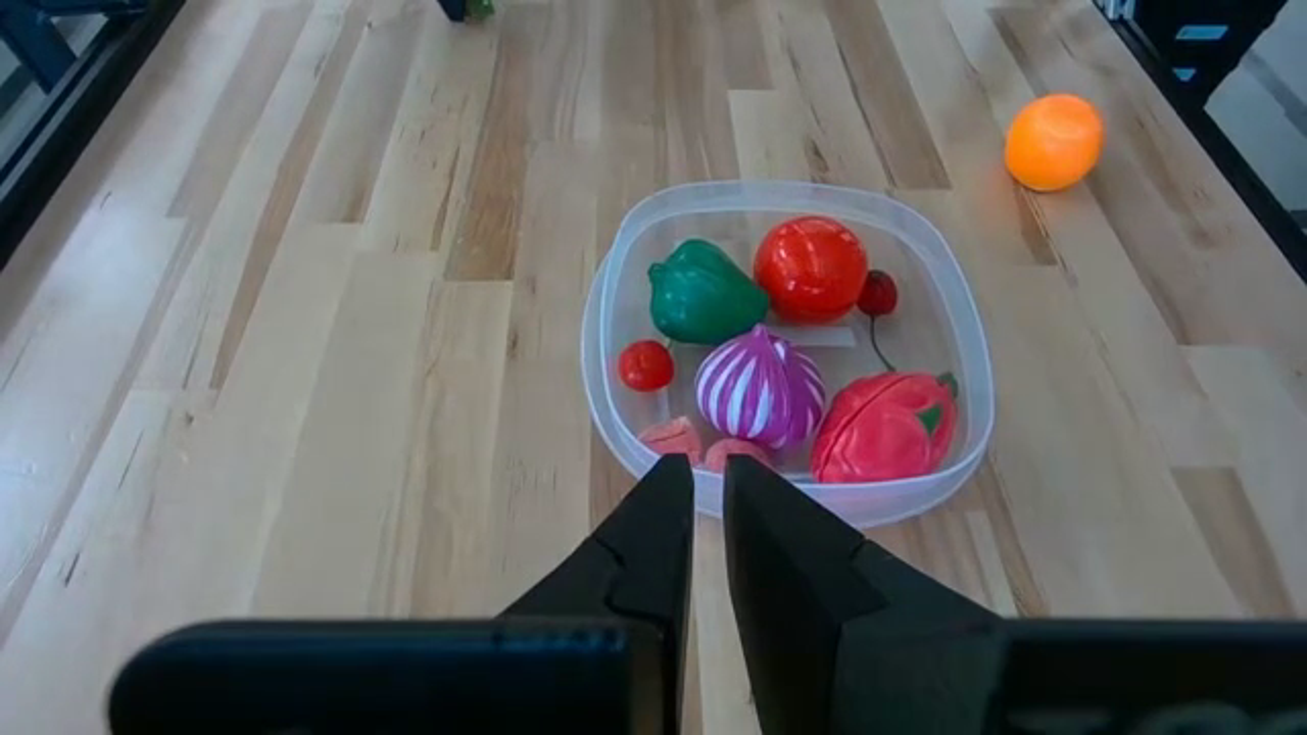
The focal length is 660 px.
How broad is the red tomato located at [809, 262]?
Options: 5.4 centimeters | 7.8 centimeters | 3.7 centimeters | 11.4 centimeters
5.4 centimeters

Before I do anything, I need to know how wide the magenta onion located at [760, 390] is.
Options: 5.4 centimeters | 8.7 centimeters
5.4 centimeters

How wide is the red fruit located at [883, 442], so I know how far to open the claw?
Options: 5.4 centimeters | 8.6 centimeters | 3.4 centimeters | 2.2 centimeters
5.4 centimeters

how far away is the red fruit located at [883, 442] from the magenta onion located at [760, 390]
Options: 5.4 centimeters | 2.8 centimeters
5.4 centimeters

